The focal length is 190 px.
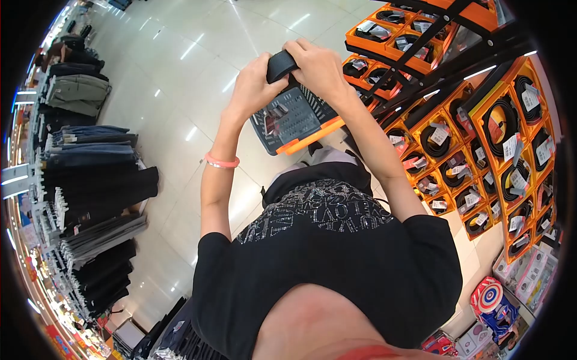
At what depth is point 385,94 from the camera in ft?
1.876

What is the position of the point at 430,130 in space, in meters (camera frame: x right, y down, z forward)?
(0.465, -0.169, 0.441)

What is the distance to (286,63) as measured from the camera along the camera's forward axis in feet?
0.812

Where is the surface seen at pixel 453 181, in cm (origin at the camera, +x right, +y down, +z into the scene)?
(60.2, -0.6, 45.5)

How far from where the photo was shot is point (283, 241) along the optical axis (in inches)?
9.02

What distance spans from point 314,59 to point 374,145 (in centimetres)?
17.4

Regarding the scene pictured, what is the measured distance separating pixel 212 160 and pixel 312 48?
0.864ft

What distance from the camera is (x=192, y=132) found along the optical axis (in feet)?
4.490

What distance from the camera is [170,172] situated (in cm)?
143.0

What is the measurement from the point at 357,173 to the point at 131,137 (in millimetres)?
1874

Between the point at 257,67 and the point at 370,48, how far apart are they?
40.8 cm

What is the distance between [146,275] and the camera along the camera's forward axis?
5.600ft

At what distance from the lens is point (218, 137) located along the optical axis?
0.307m

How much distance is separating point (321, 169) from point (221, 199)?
0.824ft

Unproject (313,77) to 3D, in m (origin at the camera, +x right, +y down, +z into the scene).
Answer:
(0.043, -0.160, 0.245)

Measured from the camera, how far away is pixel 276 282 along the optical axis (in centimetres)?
18.2

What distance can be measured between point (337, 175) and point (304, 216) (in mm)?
214

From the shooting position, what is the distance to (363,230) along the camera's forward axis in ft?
0.690
